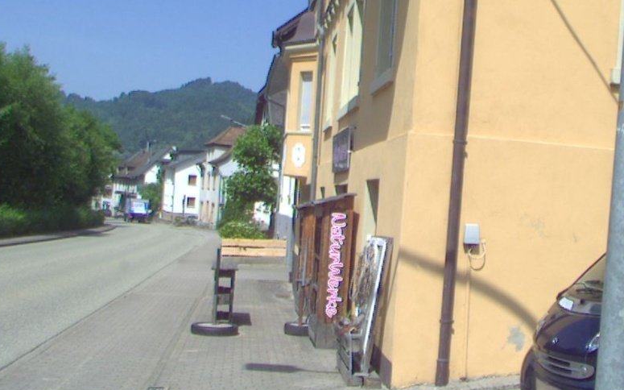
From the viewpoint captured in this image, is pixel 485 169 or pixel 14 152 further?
pixel 14 152

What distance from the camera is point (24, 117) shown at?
42.6 m

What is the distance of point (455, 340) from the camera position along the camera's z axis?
742 cm

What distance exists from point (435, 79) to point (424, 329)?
7.43 feet

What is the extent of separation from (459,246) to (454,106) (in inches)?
50.1

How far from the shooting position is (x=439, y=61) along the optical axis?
7.42 m

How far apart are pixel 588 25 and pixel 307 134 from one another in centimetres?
1182

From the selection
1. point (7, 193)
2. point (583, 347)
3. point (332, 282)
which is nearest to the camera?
point (583, 347)

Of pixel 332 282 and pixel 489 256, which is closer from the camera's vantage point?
pixel 489 256

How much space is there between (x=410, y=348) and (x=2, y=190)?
4266 cm

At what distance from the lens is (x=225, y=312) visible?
1237cm

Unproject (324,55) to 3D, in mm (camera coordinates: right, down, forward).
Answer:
(297, -2824, 16705)

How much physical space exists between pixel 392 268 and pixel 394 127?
1.56m

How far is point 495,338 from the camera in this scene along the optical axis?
24.4 ft

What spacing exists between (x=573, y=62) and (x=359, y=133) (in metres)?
4.01

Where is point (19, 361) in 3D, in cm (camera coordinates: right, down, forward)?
(-293, 162, 820)

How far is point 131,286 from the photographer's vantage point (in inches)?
719

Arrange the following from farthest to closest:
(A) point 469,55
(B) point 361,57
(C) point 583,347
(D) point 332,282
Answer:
(B) point 361,57 > (D) point 332,282 > (A) point 469,55 > (C) point 583,347

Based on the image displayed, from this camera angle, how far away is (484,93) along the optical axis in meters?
7.46

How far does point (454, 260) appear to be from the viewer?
23.8 feet

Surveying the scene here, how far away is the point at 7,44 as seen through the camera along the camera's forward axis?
1688 inches

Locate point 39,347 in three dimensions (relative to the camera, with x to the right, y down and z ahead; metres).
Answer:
(-3.08, 1.67, 9.23)
